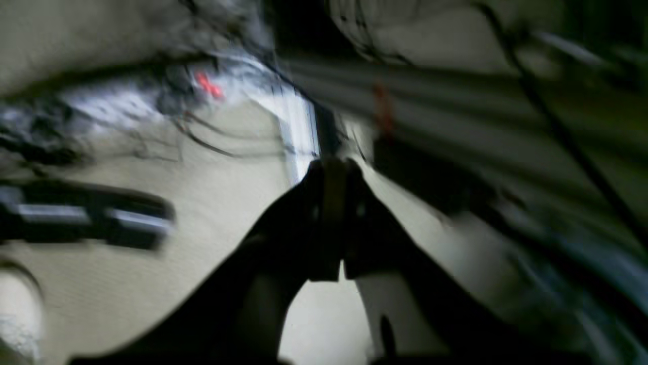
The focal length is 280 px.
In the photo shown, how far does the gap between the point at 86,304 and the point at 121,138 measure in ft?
1.290

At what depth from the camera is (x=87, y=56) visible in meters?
0.447

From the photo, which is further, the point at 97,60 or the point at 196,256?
the point at 196,256

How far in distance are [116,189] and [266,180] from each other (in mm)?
285

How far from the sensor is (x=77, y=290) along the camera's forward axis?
1.896 ft

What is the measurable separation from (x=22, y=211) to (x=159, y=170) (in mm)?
210

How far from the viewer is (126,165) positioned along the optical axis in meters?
0.520

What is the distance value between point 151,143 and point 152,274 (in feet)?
1.010

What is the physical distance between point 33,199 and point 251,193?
1.197 feet

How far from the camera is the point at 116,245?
54.1 centimetres

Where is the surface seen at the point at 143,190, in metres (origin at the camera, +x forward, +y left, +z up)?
(0.548, 0.372, -0.010)

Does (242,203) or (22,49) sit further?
(242,203)

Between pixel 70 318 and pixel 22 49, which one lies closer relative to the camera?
pixel 22 49

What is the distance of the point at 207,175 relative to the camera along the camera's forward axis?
58.7 cm

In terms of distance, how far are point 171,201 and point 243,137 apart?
0.202 m

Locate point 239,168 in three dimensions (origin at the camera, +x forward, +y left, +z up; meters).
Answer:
(0.605, 0.197, 0.038)

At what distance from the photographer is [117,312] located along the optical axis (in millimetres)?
627

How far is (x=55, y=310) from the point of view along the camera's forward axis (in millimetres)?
574

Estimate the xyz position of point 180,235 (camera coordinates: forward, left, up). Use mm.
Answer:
(609, 330, -112)

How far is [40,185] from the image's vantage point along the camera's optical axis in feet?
1.471

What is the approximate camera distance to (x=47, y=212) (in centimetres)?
45.9
